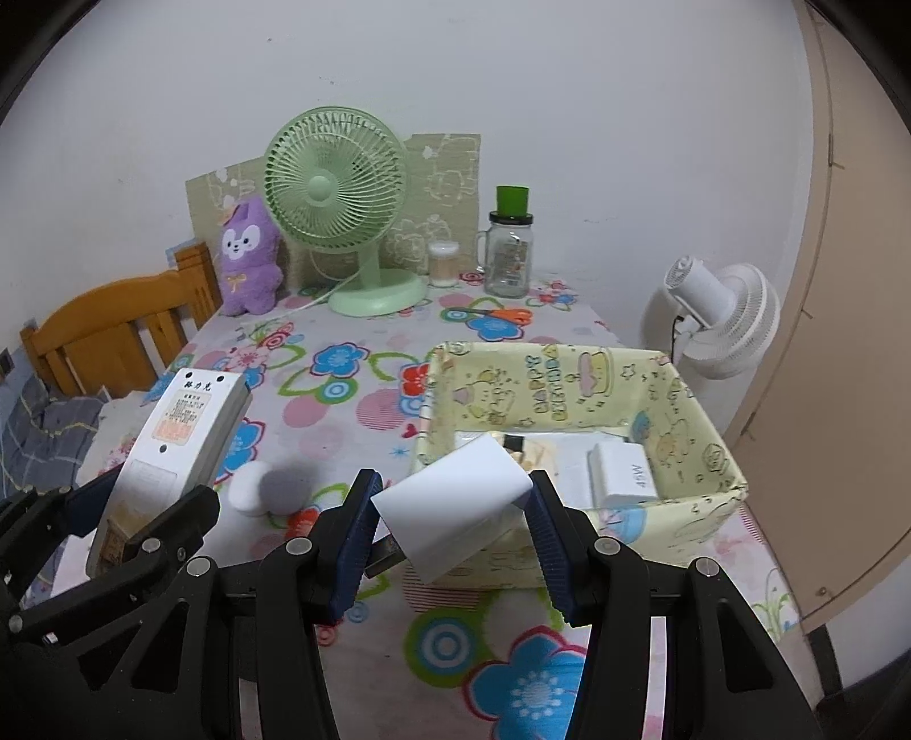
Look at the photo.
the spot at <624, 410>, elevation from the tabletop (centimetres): 3.9
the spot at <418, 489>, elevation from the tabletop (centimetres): 14.7
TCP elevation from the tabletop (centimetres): 12.7
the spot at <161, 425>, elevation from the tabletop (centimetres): 15.1
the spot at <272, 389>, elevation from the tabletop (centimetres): 0.0
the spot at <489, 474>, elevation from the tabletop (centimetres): 14.8
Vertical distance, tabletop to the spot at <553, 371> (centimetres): 7.8
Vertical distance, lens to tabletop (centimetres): 23.6
